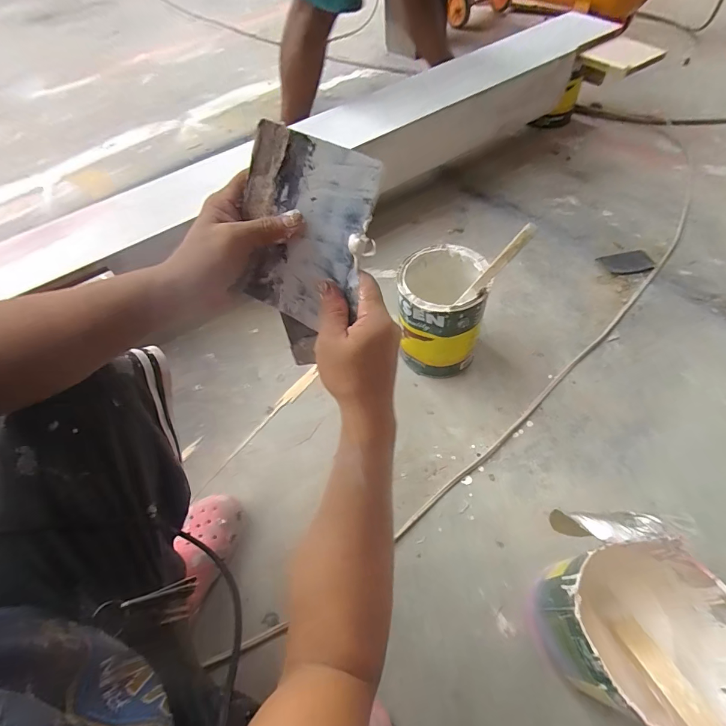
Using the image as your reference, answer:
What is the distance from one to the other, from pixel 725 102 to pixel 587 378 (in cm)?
126.7

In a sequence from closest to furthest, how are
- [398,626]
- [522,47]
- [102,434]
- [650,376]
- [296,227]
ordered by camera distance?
[296,227]
[102,434]
[398,626]
[650,376]
[522,47]

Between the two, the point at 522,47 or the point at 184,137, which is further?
the point at 184,137

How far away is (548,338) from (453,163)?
0.617m

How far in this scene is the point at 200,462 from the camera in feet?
2.448

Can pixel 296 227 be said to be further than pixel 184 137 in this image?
No

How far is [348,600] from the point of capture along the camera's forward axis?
0.934ft

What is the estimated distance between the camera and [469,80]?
1.136 m

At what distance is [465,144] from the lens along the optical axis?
1.106 meters

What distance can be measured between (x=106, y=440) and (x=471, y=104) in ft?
3.775

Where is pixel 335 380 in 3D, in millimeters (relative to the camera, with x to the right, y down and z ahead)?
(-21, 14, 299)

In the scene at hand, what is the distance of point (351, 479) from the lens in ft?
0.977

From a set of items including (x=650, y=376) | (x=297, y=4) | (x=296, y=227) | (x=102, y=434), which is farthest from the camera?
(x=297, y=4)

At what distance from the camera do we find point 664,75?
1523mm

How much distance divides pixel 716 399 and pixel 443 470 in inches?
21.30

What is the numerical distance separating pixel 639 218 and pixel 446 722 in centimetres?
121.9

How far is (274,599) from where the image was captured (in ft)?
1.965

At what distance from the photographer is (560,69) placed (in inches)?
44.76

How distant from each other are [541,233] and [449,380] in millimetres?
530

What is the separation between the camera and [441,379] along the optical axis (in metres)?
0.797

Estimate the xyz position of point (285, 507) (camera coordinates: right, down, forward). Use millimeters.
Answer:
(-138, 263, 681)

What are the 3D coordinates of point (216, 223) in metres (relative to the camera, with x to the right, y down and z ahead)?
(-0.114, -0.109, 0.303)

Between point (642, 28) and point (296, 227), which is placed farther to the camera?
point (642, 28)
